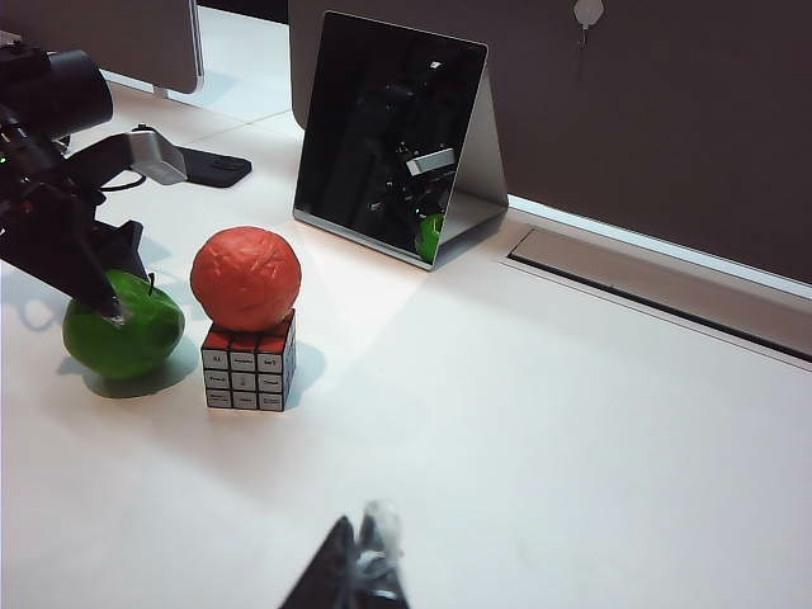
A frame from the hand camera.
The orange-red fruit at (246,272) — how wide is it in reality? I need it in centimeters. About 7.4 cm, judging by the image.
Give the depth of the apple at (122,348) relative to the camera. I need it in centimeters. 41.2 cm, roughly.
What distance separates the orange-red fruit at (246,272) from the camera? I need it in centimeters. Looks like 38.4 cm.
